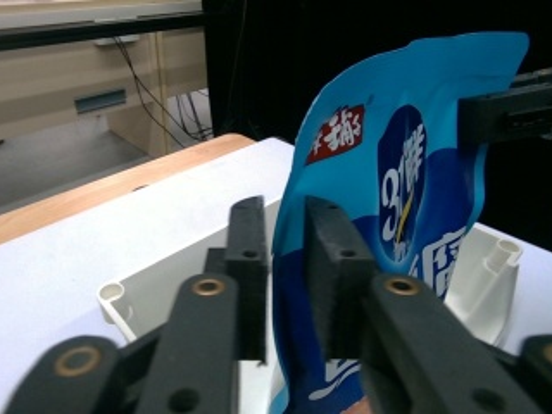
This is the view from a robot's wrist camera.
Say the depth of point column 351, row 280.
Estimated at 7.6 centimetres.

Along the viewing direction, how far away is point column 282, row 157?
Its depth is about 61.7 centimetres.

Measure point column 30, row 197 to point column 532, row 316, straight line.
That's roughly 171.0 centimetres.

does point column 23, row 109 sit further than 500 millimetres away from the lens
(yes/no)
yes

